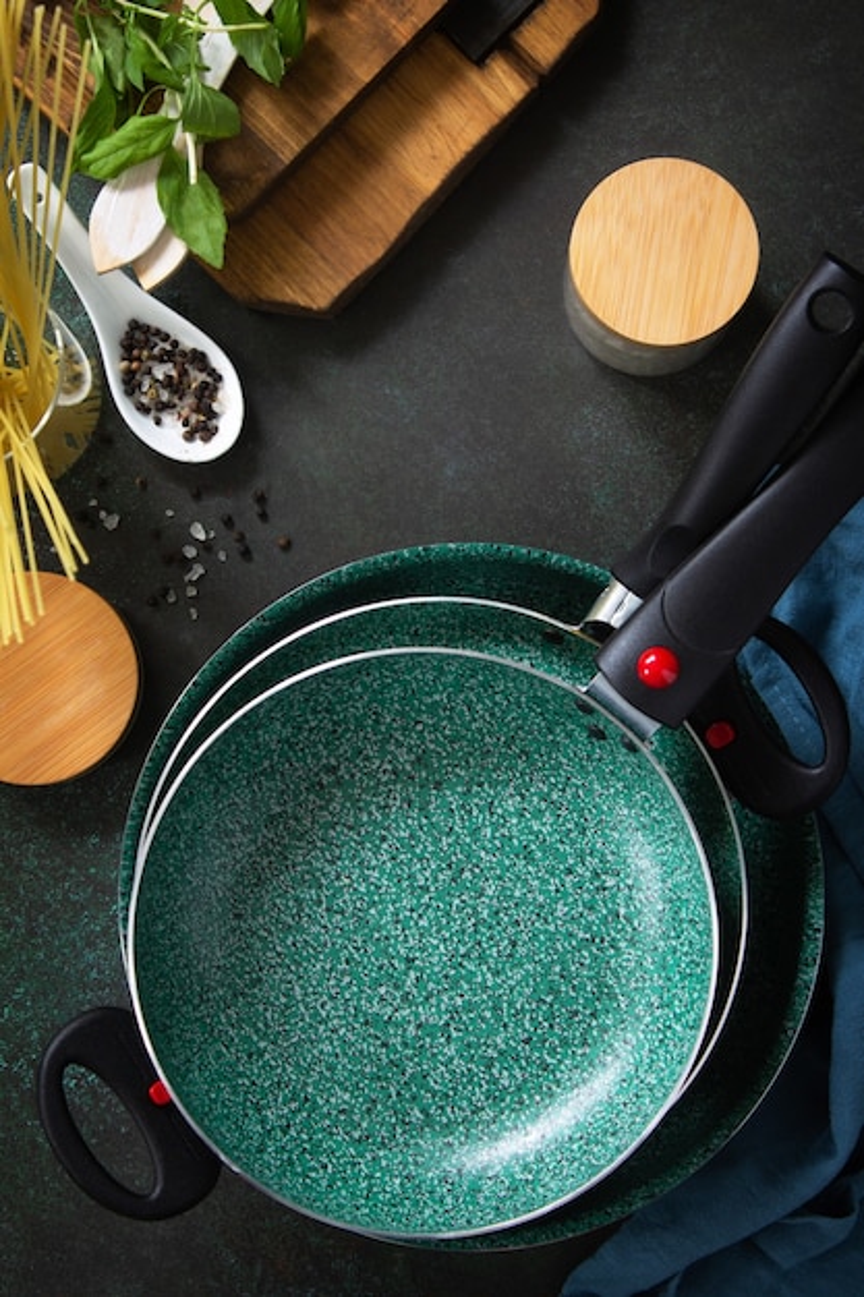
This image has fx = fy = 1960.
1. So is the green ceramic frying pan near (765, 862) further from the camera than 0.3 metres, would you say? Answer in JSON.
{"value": true}
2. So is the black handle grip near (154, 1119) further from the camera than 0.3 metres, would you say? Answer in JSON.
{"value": true}
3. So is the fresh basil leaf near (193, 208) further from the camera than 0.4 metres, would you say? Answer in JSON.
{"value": true}
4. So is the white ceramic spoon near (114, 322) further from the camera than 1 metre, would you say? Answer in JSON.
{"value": false}
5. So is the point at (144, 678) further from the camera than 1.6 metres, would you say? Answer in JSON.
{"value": false}
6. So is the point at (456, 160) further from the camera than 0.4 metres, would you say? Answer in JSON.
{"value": true}
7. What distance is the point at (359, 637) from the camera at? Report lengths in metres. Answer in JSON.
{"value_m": 0.740}
